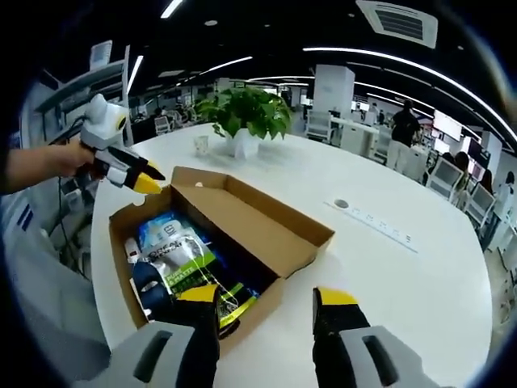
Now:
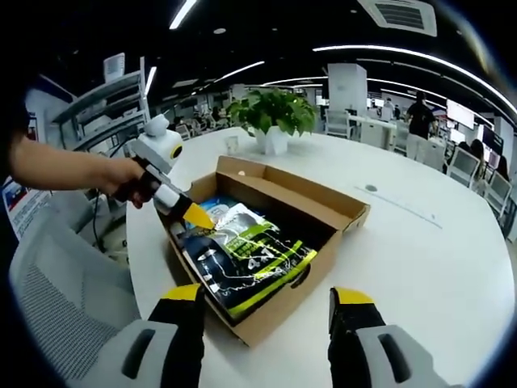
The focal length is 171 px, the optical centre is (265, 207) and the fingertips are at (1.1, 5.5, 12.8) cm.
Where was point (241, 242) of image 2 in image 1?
[182, 277]
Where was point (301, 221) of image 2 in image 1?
[245, 257]
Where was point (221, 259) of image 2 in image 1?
[161, 293]
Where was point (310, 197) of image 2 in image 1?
[270, 216]
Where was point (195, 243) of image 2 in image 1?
[141, 271]
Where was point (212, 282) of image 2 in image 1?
[152, 317]
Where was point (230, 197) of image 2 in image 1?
[184, 214]
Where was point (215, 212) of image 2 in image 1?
[167, 230]
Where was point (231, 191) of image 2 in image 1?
[185, 208]
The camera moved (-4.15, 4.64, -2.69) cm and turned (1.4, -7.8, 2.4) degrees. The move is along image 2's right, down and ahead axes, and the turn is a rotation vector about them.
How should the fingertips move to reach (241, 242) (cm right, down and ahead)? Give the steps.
Same point in image 1: (182, 277)
Lens distortion: too large to triangulate
Estimated depth ≈ 21.0 cm
Right of the camera = (x - centre x) · depth / focal length = (241 - 265) · 21.0 / 171 = -2.9 cm
Down from the camera = (y - centre y) · depth / focal length = (242 - 207) · 21.0 / 171 = 4.3 cm
Offset = (right, down, depth) - fingertips = (-2.9, 4.3, 21.0) - (1.1, 5.5, 12.8) = (-4.0, -1.2, 8.2) cm
If I closed now, would that point be between the fingertips? no
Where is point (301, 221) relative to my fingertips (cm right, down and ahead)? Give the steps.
Same point in image 1: (245, 257)
Lens distortion: small
Without the rotation = (245, 257) rotated by (-1.4, 7.8, -2.4) degrees = (271, 262)
Shift in y = 262 - 221 = 41 px
Pixels from centre = 262 - 207 = 55 px
Depth = (focal length · move down - pixels from centre · move ahead) / shift = (171 · 4.64 - 55 · (-2.69)) / 41 = (793.44 - (-147.95)) / 41 = 941.39 / 41 = 23.0 cm
Right of the camera = (x - centre x) · depth / focal length = (301 - 265) · 23.0 / 171 = 4.8 cm
Down from the camera = (y - centre y) · depth / focal length = (221 - 207) · 23.0 / 171 = 1.9 cm
Offset = (right, down, depth) - fingertips = (4.8, 1.9, 23.0) - (1.1, 5.5, 12.8) = (3.7, -3.6, 10.2) cm
If I closed now, would that point be between the fingertips? no
